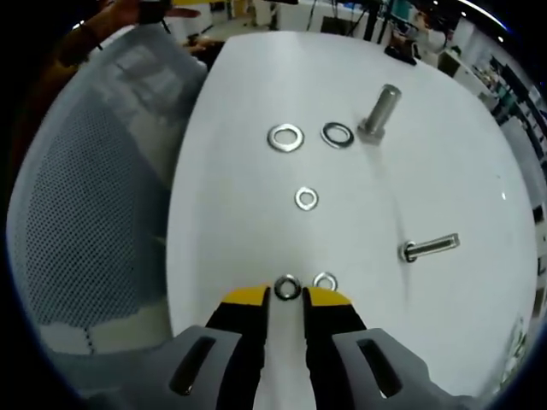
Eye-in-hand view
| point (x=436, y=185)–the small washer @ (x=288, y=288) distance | 194 mm |
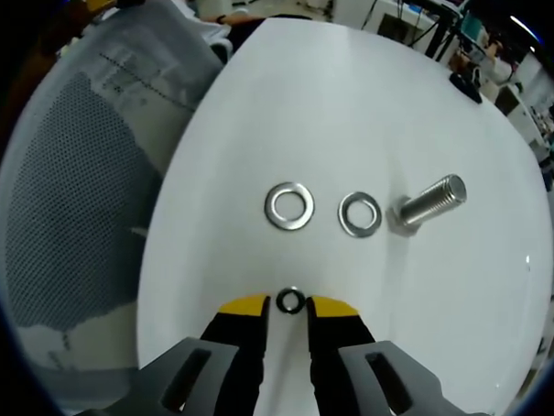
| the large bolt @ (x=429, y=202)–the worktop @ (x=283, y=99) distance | 162 mm |
